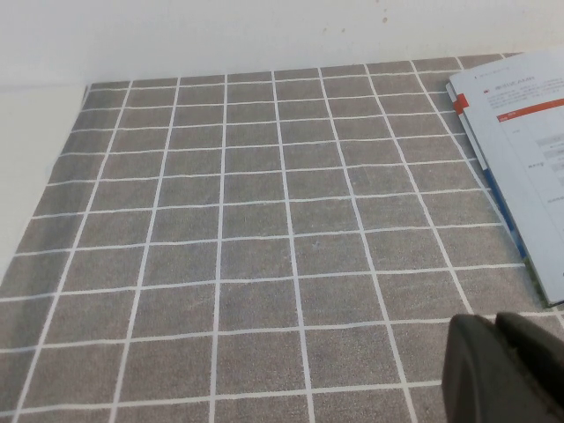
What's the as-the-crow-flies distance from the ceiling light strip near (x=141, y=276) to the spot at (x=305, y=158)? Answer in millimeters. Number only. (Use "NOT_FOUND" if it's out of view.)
NOT_FOUND
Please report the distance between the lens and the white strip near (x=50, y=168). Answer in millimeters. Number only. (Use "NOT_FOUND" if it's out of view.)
448
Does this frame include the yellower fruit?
no
